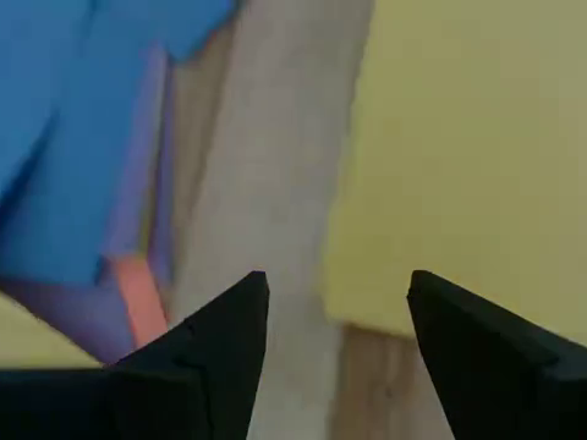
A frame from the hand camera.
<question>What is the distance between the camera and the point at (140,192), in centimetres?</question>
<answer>17.5 cm</answer>
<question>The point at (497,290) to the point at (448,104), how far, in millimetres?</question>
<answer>79 mm</answer>
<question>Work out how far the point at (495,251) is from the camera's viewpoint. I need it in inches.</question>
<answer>6.0 in</answer>
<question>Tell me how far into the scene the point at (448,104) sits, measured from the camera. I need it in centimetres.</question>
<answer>16.5 cm</answer>
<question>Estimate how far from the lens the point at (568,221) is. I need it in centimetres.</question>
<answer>15.0 cm</answer>
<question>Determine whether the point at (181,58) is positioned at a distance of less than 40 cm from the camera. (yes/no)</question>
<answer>yes</answer>
